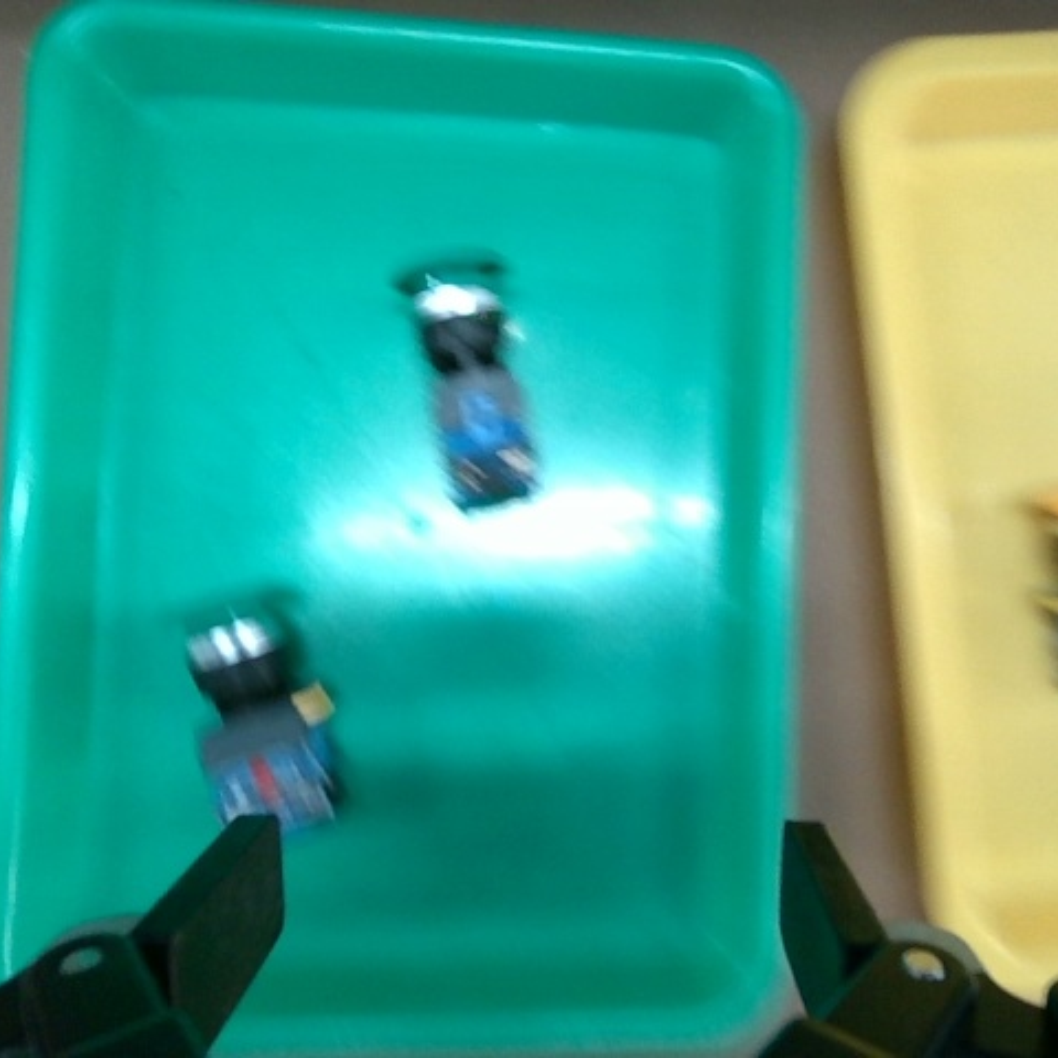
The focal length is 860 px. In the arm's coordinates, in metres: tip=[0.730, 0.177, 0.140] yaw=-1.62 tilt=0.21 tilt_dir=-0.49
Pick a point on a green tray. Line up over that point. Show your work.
Green tray: pixel (554, 671)
Where the gripper would land: (526, 734)
Offset right in the image ~ 0.010 m
Offset up in the image ~ 0.022 m
Image right, in the arm's axes = (cos(yaw), sin(yaw)) = (cos(-1.62), sin(-1.62)) = (-0.049, -0.999)
Image up, in the arm's axes = (-sin(yaw), cos(yaw)) = (0.999, -0.049)
Move = offset right * image right + offset up * image up = 0.010 * (-0.049, -0.999) + 0.022 * (0.999, -0.049) = (0.021, -0.011) m
Target = tip + move = (0.730, 0.177) + (0.021, -0.011) = (0.751, 0.166) m
Length of the move = sqrt(0.021**2 + (-0.011)**2) = 0.024 m
Already lined up (within 0.02 m)? 0.024 >= 0.02, so no
